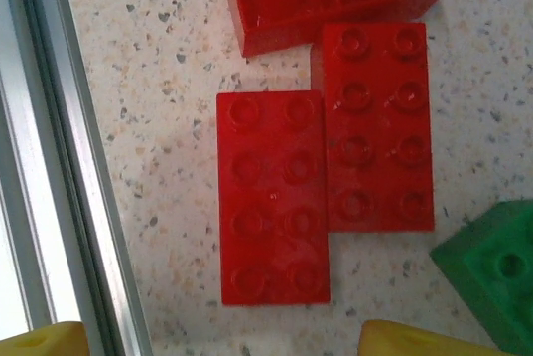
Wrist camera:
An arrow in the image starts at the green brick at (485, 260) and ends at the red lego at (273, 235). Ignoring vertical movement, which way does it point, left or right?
Left.
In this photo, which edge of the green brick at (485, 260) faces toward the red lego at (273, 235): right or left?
Left.
